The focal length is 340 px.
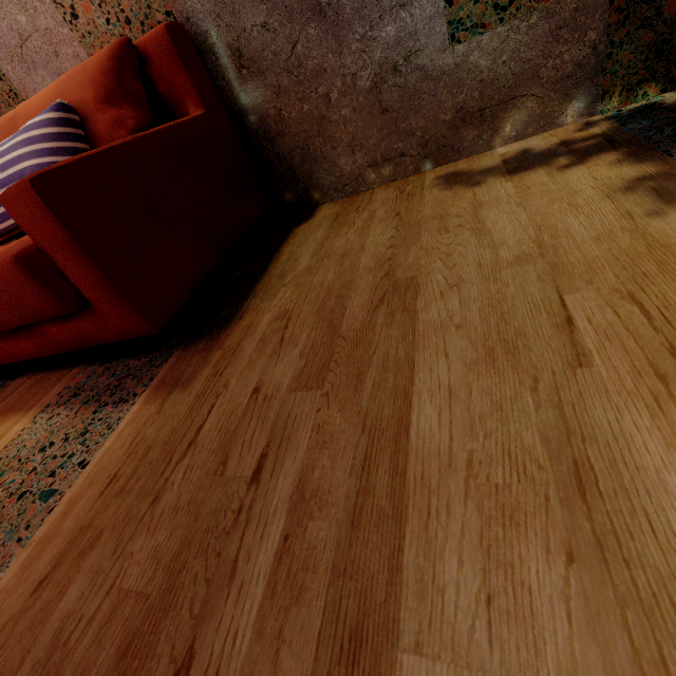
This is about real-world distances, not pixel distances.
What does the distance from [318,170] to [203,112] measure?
1.80 ft

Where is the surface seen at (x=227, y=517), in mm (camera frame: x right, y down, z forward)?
(-196, 319, 602)

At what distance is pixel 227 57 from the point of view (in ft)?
4.72

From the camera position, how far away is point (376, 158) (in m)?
1.59

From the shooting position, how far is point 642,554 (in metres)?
0.37

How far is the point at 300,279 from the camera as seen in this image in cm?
122

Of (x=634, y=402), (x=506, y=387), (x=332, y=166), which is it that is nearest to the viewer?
(x=634, y=402)

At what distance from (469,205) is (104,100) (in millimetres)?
1409

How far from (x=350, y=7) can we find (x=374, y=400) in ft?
4.84

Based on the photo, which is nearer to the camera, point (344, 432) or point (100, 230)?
point (344, 432)

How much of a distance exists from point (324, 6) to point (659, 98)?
128cm

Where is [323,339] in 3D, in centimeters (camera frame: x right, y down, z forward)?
(-4, 0, 89)

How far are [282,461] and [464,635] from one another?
38cm

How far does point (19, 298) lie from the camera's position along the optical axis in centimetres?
97

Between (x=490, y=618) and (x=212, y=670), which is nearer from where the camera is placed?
(x=490, y=618)

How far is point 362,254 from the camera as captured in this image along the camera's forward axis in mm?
1182

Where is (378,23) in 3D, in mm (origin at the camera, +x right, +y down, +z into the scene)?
(153, -1183, 1272)

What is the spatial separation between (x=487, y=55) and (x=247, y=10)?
94 cm

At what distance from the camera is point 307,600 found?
0.46 m

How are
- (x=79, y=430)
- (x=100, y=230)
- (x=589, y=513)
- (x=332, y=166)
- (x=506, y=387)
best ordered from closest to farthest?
(x=589, y=513) < (x=506, y=387) < (x=100, y=230) < (x=79, y=430) < (x=332, y=166)

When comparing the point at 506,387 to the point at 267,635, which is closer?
the point at 267,635

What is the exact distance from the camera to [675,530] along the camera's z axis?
377 mm

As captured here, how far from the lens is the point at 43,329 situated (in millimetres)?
1149
